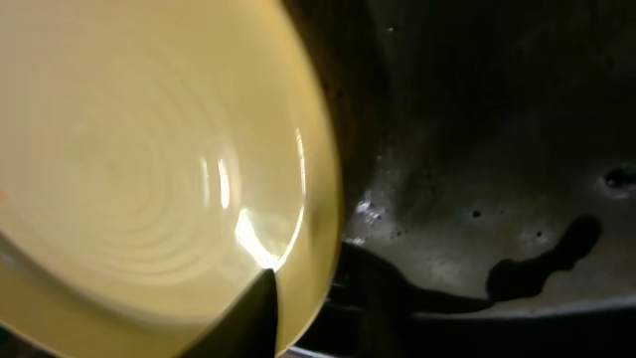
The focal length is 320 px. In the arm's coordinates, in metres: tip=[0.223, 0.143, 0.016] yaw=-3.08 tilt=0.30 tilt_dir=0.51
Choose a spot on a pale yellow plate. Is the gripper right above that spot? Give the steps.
Pale yellow plate: pixel (171, 184)
Where the gripper would land: (334, 237)
Error right in the image ≈ -0.061 m
Error up in the image ≈ 0.015 m
Image right, in the arm's axes = (cos(yaw), sin(yaw)) = (cos(-3.08), sin(-3.08)) = (-0.998, -0.062)
Image up, in the arm's axes = (-sin(yaw), cos(yaw)) = (0.062, -0.998)
Move = error right × image right + error up × image up = -0.061 × (-0.998, -0.062) + 0.015 × (0.062, -0.998) = (0.062, -0.011) m
New position = tip + move = (0.223, 0.143) + (0.062, -0.011) = (0.285, 0.132) m
Length of the move = √(0.062² + (-0.011)²) = 0.063 m
Lined up (within 0.02 m)? 0.063 ≥ 0.02, so no
